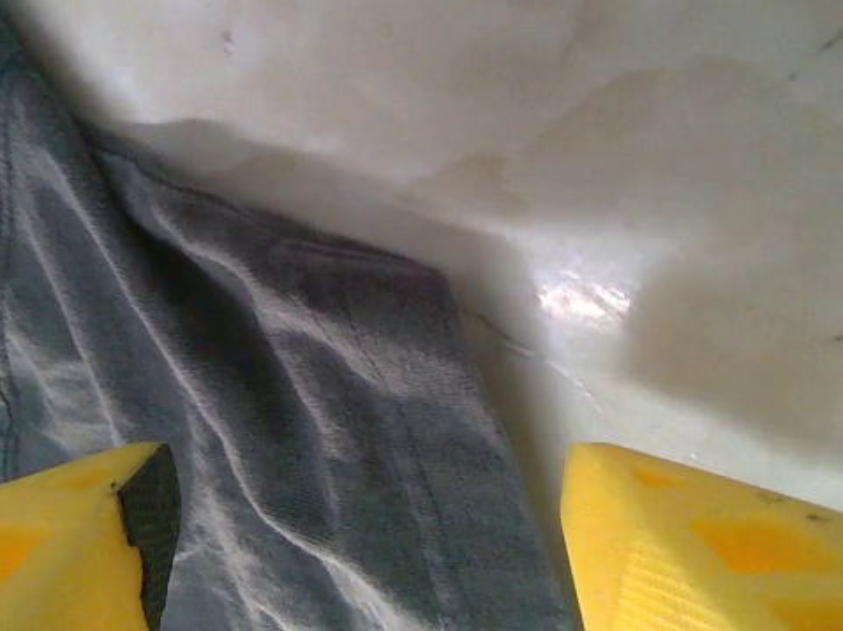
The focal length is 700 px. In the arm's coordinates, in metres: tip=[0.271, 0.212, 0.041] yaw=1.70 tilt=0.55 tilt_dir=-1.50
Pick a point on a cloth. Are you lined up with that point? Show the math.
Cloth: at (25, 304)
Spot straight below the gripper: (458, 367)
Offset right in the picture: about -0.111 m
Offset up in the picture: about -0.019 m (measured in the arm's xy plane; from this camera angle, the point appears above the landing spot)
Picture right, in the arm's axes = (cos(yaw), sin(yaw)) = (cos(1.70), sin(1.70)) = (-0.129, 0.992)
Picture up, in the arm's axes = (-sin(yaw), cos(yaw)) = (-0.992, -0.129)
Move = offset right * picture right + offset up * picture up = -0.111 * (-0.129, 0.992) + (-0.019) * (-0.992, -0.129) = (0.033, -0.108) m
New position = tip + move = (0.271, 0.212) + (0.033, -0.108) = (0.304, 0.104) m
Distance to move = sqrt(0.033^2 + (-0.108)^2) = 0.113 m
Lined up (within 0.02 m)? 0.113 >= 0.02, so no
